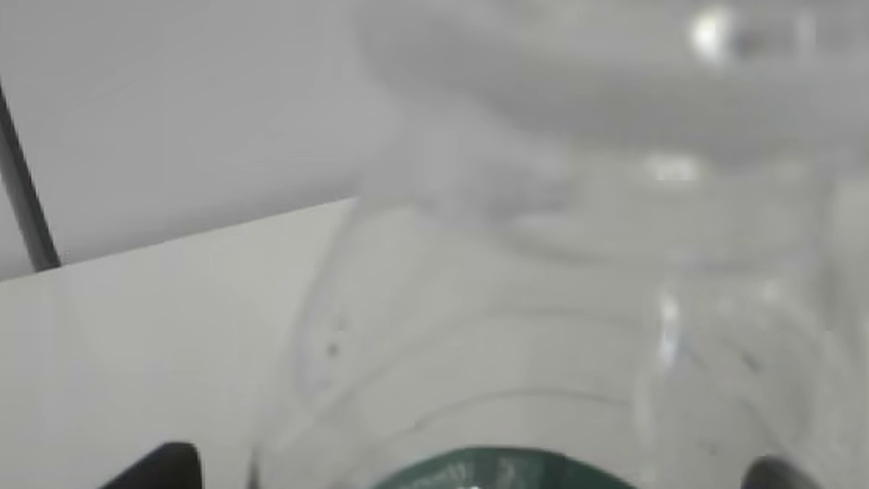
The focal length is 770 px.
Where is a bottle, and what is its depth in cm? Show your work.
Pixel: (553, 345)
Endpoints: (324, 270), (859, 344)
Size in the image = sqrt((859 - 324)^2 + (344 - 270)^2) = 540 px
True size ≈ 18.5 cm
Distance = focal length * true size / size in the image = 770 * 18.5 / 540 = 26.4 cm
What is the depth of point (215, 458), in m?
0.209
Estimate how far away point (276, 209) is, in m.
0.317
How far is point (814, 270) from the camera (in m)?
0.292
